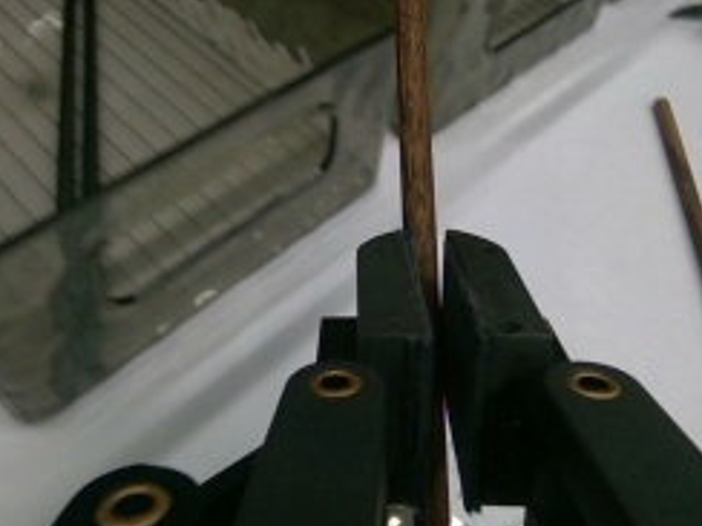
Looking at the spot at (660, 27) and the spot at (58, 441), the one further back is the spot at (660, 27).
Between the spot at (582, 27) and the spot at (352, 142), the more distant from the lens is the spot at (582, 27).
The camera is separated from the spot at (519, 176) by 26 cm.
